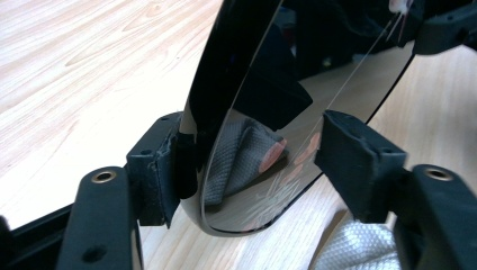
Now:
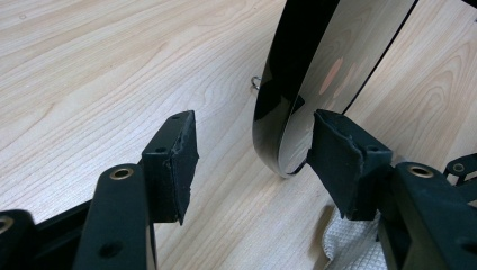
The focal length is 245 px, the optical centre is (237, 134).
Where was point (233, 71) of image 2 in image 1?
hidden
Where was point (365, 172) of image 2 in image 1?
on the gripper
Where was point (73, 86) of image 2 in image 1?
out of view
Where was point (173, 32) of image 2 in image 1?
[86, 105]
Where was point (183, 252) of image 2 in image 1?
out of view
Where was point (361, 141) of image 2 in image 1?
on the gripper
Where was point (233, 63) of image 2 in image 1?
hidden
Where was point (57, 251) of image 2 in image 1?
on the gripper
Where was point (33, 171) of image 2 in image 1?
out of view
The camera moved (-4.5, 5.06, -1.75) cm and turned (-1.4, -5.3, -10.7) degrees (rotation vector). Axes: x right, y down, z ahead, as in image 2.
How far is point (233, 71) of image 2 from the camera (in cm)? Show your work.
Same point in image 1: hidden, so can't triangulate
Depth ~ 24.0 cm
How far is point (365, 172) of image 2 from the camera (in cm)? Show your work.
Same point in image 1: it moves with the camera, so can't triangulate
Depth ~ 7.5 cm
